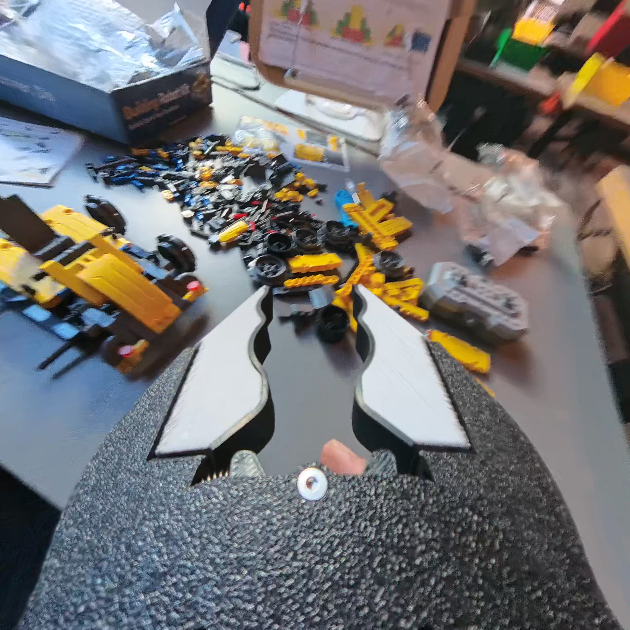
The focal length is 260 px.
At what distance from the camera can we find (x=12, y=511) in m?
0.207

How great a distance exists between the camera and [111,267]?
0.181 metres

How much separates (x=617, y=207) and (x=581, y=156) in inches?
163.98

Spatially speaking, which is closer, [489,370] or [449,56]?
[489,370]

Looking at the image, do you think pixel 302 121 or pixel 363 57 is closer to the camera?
pixel 363 57

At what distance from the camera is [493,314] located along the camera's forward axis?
0.836 ft

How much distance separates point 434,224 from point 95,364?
429 mm

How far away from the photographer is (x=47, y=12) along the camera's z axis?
33.9cm

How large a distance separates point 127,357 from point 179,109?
412mm

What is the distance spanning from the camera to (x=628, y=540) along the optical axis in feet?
0.635

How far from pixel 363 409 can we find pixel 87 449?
0.608ft

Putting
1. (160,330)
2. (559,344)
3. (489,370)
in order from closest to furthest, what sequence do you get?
(160,330) < (489,370) < (559,344)

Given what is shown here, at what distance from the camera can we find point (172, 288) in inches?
8.10

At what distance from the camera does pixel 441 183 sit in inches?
14.76

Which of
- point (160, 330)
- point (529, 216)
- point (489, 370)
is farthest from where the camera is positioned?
point (529, 216)

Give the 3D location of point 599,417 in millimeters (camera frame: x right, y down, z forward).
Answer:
(272, 98, 252)

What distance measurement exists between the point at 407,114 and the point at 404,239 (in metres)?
0.187

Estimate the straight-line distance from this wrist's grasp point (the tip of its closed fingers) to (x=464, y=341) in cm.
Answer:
20.2

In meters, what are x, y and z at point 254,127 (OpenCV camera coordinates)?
(-0.104, -0.323, 0.456)

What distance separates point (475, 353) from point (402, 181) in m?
0.280

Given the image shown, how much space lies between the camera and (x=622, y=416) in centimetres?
33.6

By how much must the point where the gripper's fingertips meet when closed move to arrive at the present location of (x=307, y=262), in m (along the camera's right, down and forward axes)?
(-0.008, -0.040, 0.122)

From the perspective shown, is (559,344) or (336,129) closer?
(559,344)

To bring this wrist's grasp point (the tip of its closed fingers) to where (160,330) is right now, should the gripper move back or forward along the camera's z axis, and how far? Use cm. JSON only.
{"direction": "forward", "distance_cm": 4.0}

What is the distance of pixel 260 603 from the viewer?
1.50 inches

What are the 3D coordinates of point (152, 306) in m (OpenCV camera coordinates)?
(-0.117, -0.006, 0.189)

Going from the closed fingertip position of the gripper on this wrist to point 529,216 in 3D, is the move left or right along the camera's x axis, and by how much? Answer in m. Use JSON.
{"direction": "right", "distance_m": 0.340}
